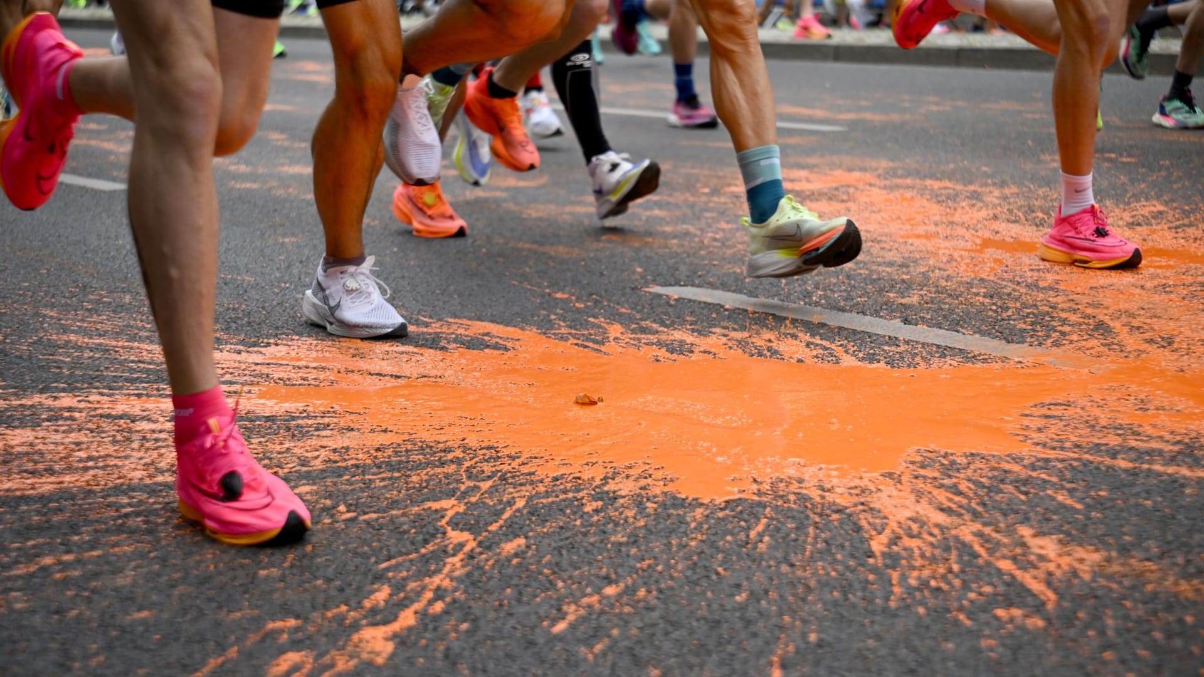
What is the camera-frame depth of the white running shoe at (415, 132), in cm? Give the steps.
Edges: (402, 85), (425, 184)
Physical span across the view ≈ 35.9 cm
Span in the image = sqrt((425 - 402)^2 + (184 - 85)^2) = 102 px
Focal length ≈ 1250 px
Distance from the camera = focal length * physical span / span in the image = 1250 * 35.9 / 102 = 440.0 cm
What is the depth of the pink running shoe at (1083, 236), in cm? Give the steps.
Edges: (1041, 239), (1141, 255)
Physical span across the view ≈ 34.4 cm
Span in the image = sqrt((1141 - 1041)^2 + (255 - 239)^2) = 101 px
Distance from the camera = focal length * physical span / span in the image = 1250 * 34.4 / 101 = 425.7 cm
